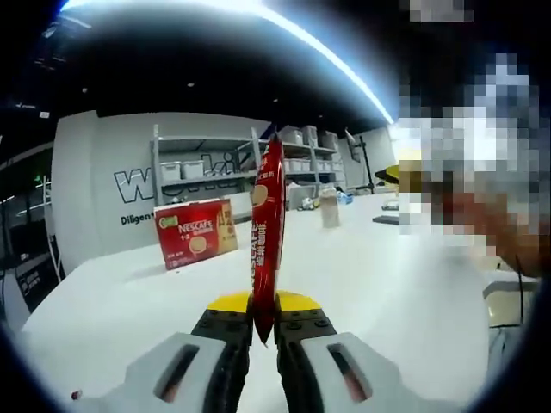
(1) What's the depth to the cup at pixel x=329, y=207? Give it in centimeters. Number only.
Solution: 69.2
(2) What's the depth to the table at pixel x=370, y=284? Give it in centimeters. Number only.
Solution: 24.0
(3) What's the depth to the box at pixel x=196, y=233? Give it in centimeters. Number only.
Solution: 49.8
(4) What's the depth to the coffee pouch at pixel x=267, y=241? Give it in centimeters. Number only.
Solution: 10.0
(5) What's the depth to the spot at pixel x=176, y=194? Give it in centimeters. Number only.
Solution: 246.7
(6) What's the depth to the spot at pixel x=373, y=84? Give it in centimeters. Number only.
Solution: 225.4
